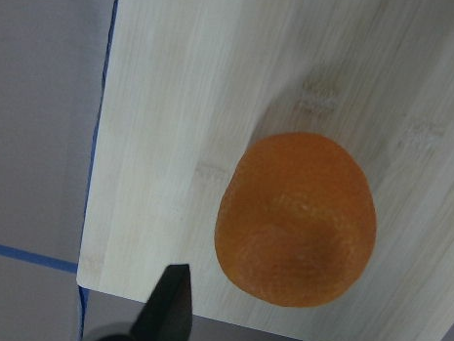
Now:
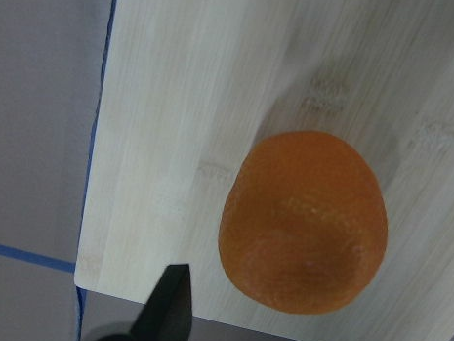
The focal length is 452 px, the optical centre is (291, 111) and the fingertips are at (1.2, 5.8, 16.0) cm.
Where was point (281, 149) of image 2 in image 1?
[274, 150]
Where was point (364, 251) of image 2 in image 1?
[353, 245]
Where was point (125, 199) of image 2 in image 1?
[126, 200]
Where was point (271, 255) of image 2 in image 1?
[265, 249]
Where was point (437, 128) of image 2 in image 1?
[425, 129]
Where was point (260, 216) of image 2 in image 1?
[253, 212]
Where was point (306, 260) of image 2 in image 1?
[297, 254]
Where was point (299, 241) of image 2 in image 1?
[290, 236]
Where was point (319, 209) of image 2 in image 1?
[309, 206]
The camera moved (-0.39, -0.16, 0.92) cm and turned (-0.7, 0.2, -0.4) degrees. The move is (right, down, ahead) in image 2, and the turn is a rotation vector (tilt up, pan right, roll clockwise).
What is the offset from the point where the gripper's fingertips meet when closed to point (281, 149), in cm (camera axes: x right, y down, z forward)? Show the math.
Same point in image 1: (274, 150)
Lens distortion: small
With the camera's turn undone = (274, 150) rotated by (0.7, -0.2, 0.4) degrees = (272, 144)
Disparity in x = 272 - 281 = -9 px, too small to triangulate
Depth by eye ≈ 18.5 cm
Right of the camera = (x - centre x) × depth / focal length = (281 - 291) × 18.5 / 452 = -0.4 cm
Down from the camera = (y - centre y) × depth / focal length = (149 - 111) × 18.5 / 452 = 1.6 cm
Offset = (right, down, depth) - fingertips = (-0.4, 1.6, 18.5) - (1.2, 5.8, 16.0) = (-1.6, -4.2, 2.5) cm
Between the fingers? no
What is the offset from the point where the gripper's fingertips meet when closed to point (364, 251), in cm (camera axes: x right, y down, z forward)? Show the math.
Same point in image 1: (353, 245)
Lens distortion: small
With the camera's turn undone = (353, 245) rotated by (0.7, -0.2, 0.4) degrees = (350, 239)
Disparity in x = 350 - 364 = -14 px
Pixels from centre = 350 - 291 = 59 px
Depth = (focal length × move right - pixels from centre × move ahead) / disparity = (452 × (-0.39) - 59 × 0.92) / (-14) = (-176.28 - 54.28) / (-14) = -230.56 / (-14) = 16.5 cm
Right of the camera = (x - centre x) × depth / focal length = (364 - 291) × 16.5 / 452 = 2.7 cm
Down from the camera = (y - centre y) × depth / focal length = (251 - 111) × 16.5 / 452 = 5.1 cm
Offset = (right, down, depth) - fingertips = (2.7, 5.1, 16.5) - (1.2, 5.8, 16.0) = (1.5, -0.7, 0.5) cm
Between the fingers? yes
